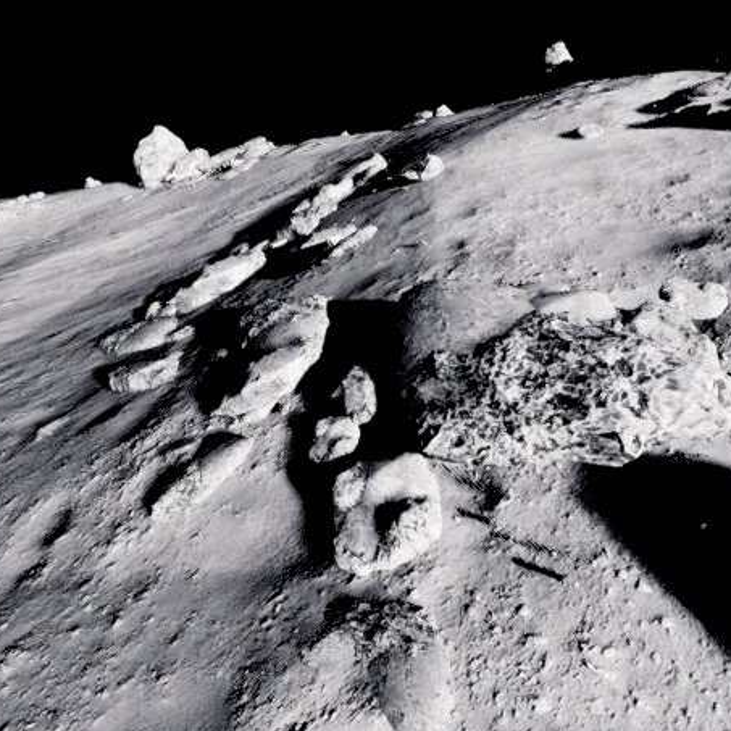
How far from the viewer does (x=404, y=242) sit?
324 inches

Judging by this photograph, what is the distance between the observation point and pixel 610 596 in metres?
3.33

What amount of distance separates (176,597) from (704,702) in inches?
137

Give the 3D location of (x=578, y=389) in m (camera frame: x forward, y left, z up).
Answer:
(3.82, -1.53, -0.17)

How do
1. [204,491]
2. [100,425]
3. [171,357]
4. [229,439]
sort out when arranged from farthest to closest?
[171,357] → [100,425] → [229,439] → [204,491]

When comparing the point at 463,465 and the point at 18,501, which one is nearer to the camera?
the point at 463,465

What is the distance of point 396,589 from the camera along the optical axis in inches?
144

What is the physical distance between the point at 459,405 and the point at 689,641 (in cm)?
203

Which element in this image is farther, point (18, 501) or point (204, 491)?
point (18, 501)

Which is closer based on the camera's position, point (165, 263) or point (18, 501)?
point (18, 501)

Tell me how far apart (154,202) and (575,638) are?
26588 mm

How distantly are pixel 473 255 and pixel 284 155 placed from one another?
19.6m

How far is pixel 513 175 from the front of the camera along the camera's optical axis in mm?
9910

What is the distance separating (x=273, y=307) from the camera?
22.3 ft

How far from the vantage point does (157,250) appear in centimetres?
1708

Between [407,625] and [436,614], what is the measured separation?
216mm

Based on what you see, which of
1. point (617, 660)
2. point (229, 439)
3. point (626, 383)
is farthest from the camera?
point (229, 439)

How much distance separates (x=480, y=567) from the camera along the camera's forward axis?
12.1 ft

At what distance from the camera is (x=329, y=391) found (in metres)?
5.55

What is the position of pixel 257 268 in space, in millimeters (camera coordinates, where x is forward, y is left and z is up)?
(9955, 2132, 1890)

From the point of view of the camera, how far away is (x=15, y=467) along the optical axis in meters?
6.34

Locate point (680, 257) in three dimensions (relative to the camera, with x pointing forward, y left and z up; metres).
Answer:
(6.43, -3.77, 1.31)

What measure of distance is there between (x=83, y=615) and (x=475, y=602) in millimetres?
3092
